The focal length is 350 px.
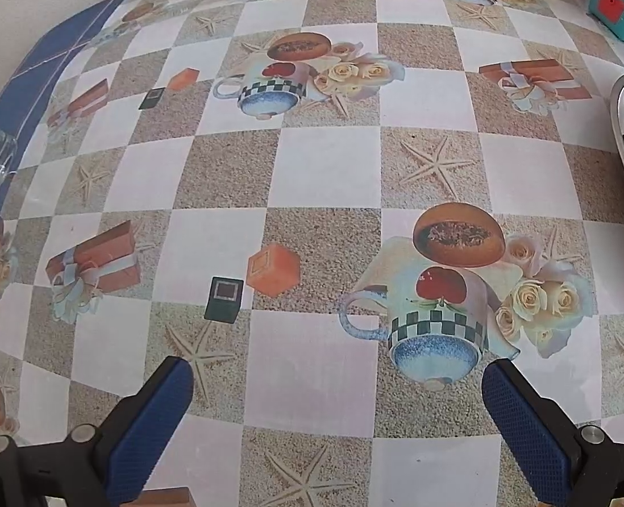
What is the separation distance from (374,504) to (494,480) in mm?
62

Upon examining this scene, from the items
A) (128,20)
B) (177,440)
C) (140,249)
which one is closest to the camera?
(177,440)

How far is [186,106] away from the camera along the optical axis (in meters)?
0.252

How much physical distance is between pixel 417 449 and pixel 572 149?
0.721 ft

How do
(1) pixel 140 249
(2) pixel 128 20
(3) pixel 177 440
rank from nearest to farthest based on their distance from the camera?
(3) pixel 177 440
(1) pixel 140 249
(2) pixel 128 20

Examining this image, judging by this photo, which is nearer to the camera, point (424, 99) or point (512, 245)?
point (512, 245)

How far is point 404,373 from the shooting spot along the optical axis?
0.525 feet

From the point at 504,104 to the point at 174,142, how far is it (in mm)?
245

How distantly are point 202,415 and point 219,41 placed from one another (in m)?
0.307

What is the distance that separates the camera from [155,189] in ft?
0.740

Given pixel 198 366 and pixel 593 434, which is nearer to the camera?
pixel 593 434

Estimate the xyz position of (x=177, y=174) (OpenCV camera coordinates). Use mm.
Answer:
(-94, -55, 227)

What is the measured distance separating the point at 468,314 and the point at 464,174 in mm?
86

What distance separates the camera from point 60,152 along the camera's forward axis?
0.268 m

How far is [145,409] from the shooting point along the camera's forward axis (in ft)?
0.256

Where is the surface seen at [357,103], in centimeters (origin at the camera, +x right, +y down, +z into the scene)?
(3.0, -10.4, 22.5)

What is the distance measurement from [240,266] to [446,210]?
121mm

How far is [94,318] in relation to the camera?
19.9 centimetres

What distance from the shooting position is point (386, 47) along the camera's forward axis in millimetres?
242

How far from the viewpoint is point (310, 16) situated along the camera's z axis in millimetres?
269

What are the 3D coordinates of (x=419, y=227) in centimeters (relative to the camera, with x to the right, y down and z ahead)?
(6.0, -1.5, 18.7)

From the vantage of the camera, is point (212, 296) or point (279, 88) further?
point (279, 88)

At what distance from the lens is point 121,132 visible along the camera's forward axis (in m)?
0.257
